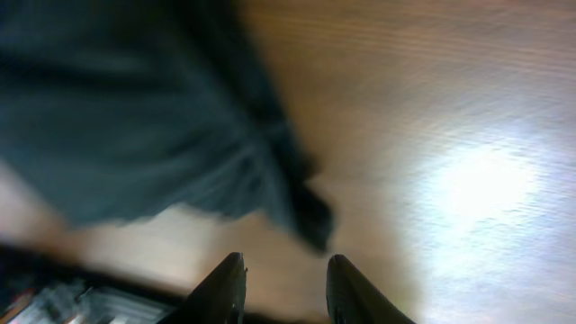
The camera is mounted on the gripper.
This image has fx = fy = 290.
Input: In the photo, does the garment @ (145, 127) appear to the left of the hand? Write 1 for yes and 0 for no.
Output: 1
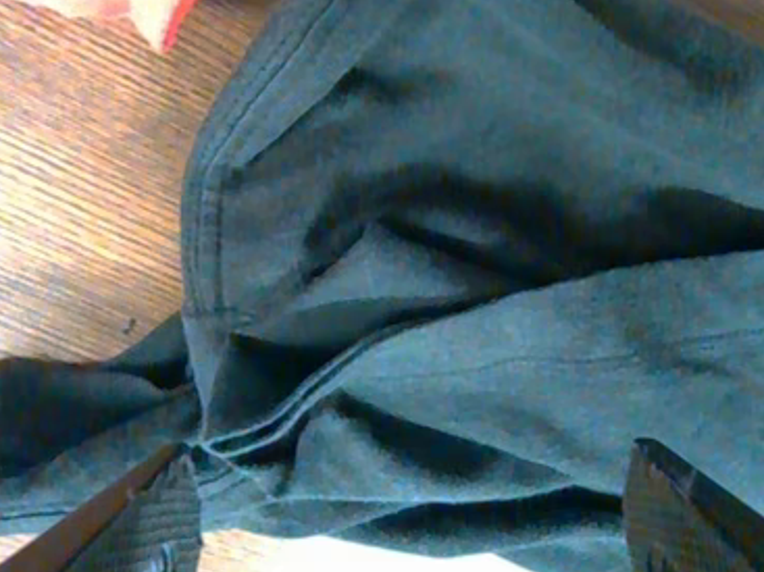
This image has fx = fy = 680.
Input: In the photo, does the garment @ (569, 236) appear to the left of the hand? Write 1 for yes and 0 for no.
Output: 0
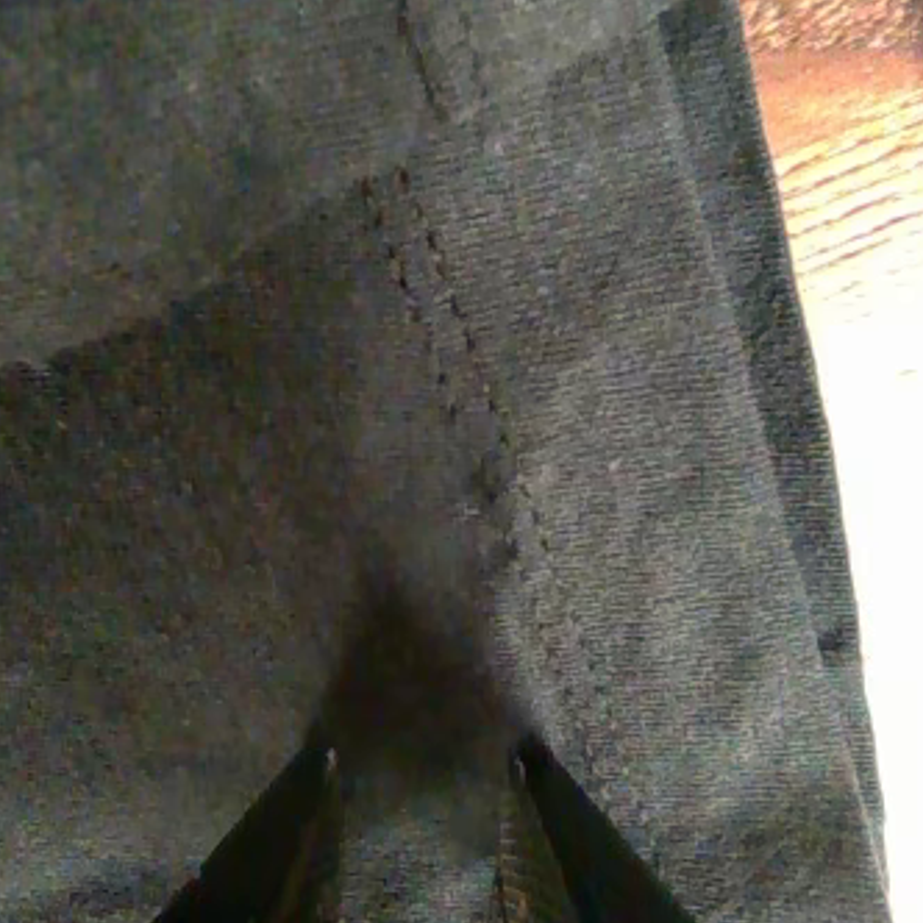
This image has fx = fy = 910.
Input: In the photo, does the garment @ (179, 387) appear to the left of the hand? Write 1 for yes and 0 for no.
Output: 1
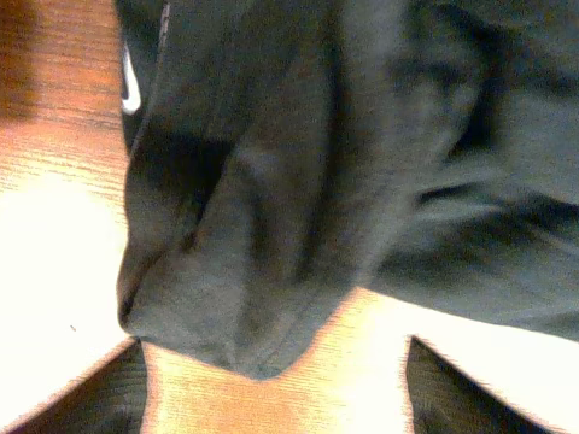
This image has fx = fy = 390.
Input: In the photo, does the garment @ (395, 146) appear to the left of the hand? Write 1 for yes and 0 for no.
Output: 0
